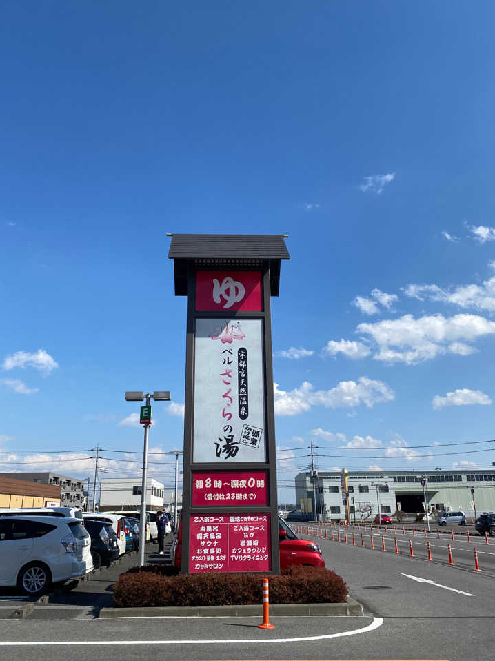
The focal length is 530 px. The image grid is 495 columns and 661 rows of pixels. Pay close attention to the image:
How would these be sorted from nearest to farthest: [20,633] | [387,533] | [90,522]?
1. [20,633]
2. [90,522]
3. [387,533]

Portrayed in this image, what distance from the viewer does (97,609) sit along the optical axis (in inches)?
426

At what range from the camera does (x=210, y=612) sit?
1007 centimetres

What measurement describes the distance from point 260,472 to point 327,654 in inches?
183

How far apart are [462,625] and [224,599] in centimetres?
432

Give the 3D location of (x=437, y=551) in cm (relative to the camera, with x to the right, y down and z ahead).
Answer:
(975, 1133, 2768)

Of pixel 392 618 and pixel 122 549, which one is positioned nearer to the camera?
pixel 392 618

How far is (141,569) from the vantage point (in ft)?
40.6

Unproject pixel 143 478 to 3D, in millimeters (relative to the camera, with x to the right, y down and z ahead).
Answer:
(-2991, 4253, 15481)

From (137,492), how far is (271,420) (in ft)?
38.0

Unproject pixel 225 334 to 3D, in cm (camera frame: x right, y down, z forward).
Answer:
(-54, 9, 1288)

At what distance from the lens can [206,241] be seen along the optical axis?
1325 centimetres

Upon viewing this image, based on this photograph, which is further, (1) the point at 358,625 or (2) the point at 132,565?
(2) the point at 132,565

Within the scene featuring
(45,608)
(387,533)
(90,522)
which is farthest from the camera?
(387,533)

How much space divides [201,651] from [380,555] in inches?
807

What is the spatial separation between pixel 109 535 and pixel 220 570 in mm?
8725

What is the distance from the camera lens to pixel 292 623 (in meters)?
9.52

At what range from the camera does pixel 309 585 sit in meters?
10.5

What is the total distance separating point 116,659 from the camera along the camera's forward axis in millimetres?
7252

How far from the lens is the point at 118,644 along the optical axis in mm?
8079

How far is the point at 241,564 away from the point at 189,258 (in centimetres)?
701

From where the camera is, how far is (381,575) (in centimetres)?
1763

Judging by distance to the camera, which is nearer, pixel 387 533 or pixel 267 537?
pixel 267 537
